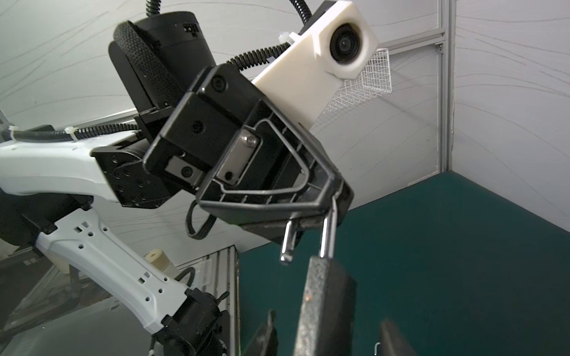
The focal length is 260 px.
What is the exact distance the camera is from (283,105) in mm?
169

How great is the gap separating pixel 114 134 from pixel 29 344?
2.300ft

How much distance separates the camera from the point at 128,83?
0.774ft

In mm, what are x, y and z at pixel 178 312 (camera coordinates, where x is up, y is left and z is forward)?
(-199, 162, 440)

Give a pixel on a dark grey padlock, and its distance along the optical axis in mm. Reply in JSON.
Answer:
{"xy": [324, 307], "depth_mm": 73}

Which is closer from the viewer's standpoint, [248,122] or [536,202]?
[248,122]

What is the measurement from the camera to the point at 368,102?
0.71 meters

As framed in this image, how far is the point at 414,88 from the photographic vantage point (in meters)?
0.71

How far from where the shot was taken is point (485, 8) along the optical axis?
0.55m

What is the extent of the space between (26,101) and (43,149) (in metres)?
0.42

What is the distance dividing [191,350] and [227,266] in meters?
0.30

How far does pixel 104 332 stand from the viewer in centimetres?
65.7

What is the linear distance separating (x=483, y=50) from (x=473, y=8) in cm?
9.6

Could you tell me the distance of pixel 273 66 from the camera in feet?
0.54

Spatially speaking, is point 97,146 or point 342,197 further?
point 97,146

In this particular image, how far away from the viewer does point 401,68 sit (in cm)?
68.9

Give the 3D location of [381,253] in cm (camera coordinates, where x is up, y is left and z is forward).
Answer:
(-17.0, -23.3, 58.7)

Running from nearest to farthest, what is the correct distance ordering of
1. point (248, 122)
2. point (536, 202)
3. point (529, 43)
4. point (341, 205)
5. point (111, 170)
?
1. point (341, 205)
2. point (248, 122)
3. point (111, 170)
4. point (529, 43)
5. point (536, 202)
